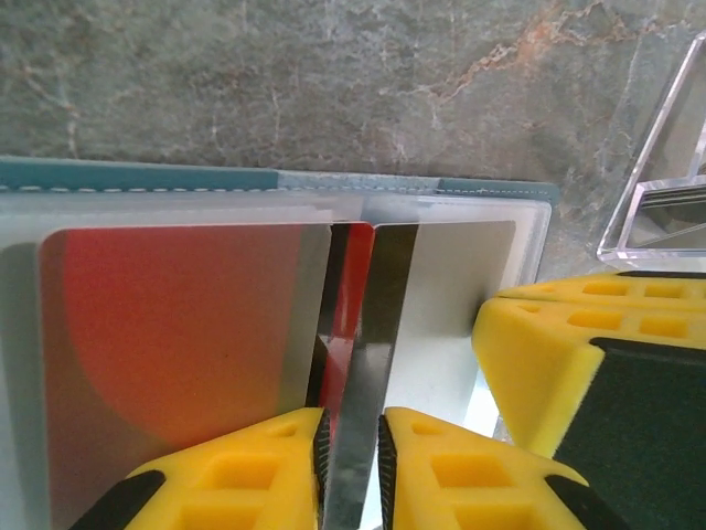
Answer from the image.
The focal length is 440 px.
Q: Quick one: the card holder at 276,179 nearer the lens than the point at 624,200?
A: Yes
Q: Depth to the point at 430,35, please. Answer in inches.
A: 3.5 in
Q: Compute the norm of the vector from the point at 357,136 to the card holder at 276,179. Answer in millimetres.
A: 20 mm
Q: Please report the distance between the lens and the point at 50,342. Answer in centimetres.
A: 5.6 cm
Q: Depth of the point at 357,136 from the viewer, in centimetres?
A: 8.6 cm
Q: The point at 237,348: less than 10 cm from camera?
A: Yes
